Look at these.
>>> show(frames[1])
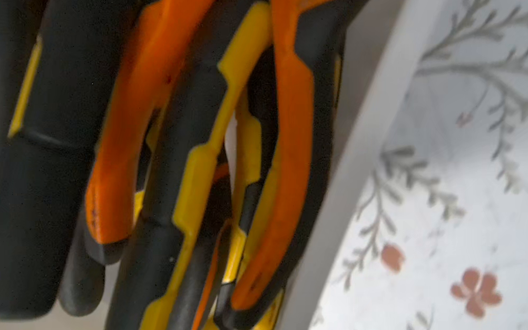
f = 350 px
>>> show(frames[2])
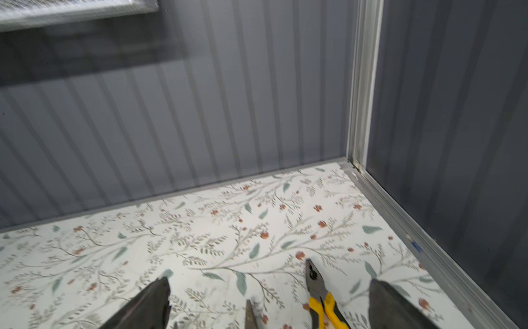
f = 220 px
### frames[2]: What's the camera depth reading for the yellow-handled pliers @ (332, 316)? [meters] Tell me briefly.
About 0.258 meters.

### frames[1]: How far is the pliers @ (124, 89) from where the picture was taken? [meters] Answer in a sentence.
That's 0.079 meters.

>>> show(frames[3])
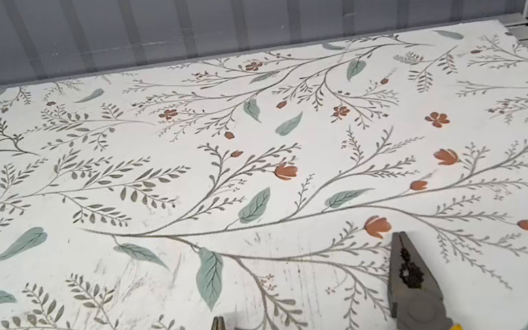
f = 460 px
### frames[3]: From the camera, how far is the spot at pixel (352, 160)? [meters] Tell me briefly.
Approximately 0.310 meters.

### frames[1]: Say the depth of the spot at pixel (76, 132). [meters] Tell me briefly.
0.073 meters from the camera.

